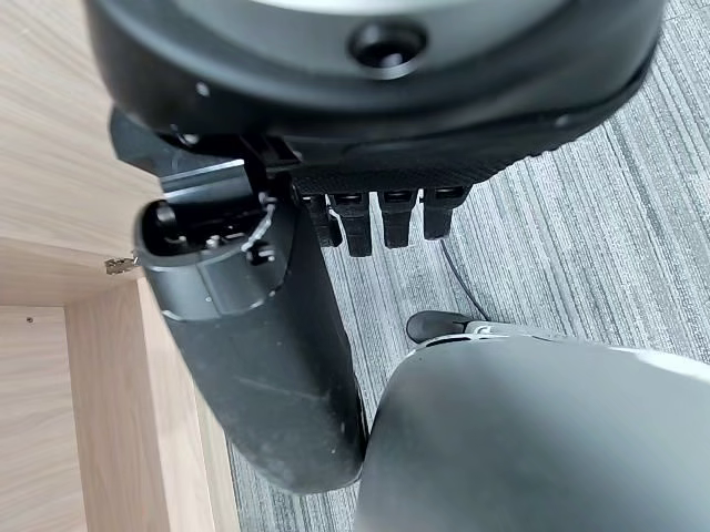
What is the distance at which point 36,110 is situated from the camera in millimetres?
280

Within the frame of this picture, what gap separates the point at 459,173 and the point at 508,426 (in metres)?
0.061

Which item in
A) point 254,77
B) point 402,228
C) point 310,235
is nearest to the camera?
point 254,77

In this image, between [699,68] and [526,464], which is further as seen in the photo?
[699,68]

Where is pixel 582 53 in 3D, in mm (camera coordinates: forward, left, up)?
(46, -31, 30)

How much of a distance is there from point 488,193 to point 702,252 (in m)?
0.338

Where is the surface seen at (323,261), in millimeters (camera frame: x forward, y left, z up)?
(75, 7, 3)

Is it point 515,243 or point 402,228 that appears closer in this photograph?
point 402,228

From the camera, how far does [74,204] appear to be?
0.386m

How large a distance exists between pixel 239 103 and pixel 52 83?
34.0 cm

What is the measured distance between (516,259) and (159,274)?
619 millimetres

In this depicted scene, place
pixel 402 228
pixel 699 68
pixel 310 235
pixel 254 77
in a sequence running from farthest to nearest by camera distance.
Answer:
pixel 699 68 > pixel 402 228 > pixel 310 235 > pixel 254 77

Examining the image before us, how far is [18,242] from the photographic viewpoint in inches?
15.82

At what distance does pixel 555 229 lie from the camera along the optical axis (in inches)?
22.74

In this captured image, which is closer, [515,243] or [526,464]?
[526,464]

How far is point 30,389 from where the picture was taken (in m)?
0.593

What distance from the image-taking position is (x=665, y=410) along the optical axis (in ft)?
0.265

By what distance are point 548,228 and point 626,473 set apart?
0.597m

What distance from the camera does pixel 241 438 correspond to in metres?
0.080

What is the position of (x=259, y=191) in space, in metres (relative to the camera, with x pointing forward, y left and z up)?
(0.061, 0.017, 0.015)

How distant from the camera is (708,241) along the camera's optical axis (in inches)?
20.65

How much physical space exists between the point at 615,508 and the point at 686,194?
0.706 metres

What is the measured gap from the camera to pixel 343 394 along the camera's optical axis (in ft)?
0.268
